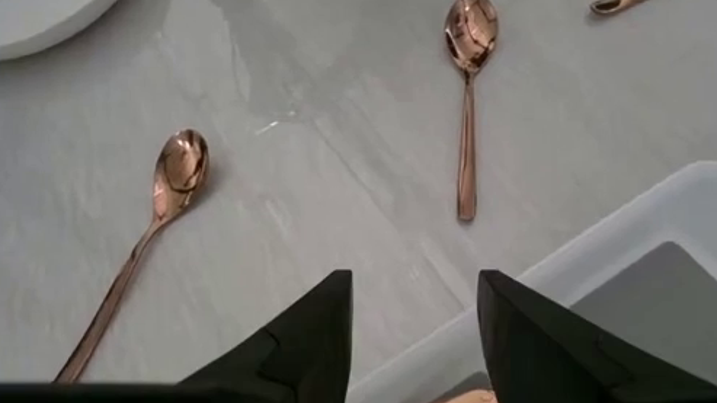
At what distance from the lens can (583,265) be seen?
20.7 cm

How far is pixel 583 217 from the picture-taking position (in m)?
0.244

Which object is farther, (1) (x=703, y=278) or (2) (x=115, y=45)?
(2) (x=115, y=45)

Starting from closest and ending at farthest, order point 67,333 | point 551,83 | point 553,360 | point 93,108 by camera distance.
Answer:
1. point 553,360
2. point 67,333
3. point 551,83
4. point 93,108

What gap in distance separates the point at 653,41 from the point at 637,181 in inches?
4.20

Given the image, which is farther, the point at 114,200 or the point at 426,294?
the point at 114,200

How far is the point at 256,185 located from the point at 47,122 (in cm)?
16.9

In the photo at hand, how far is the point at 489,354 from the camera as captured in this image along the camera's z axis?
0.095 meters

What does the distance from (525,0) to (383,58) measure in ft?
0.359

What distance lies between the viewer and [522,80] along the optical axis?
29.1 centimetres

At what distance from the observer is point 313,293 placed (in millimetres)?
89

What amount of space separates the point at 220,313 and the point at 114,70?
0.210 metres

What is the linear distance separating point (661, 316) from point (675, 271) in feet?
0.082

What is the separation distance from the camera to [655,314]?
21.4 centimetres

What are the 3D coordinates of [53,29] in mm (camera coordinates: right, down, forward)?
(-217, -122, 337)

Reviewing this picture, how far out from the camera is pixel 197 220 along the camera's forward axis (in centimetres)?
27.6

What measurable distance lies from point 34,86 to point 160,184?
0.161 metres

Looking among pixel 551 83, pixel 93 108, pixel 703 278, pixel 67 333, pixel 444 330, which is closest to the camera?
pixel 444 330

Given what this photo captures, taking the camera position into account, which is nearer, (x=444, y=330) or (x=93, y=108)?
(x=444, y=330)

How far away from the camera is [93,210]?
11.38 inches

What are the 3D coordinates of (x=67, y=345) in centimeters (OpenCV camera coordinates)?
(-15.4, 7.6, 25.0)

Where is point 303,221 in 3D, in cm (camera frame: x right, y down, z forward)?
(-3.1, 1.2, 26.6)

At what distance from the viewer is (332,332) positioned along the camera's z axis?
2.99 inches
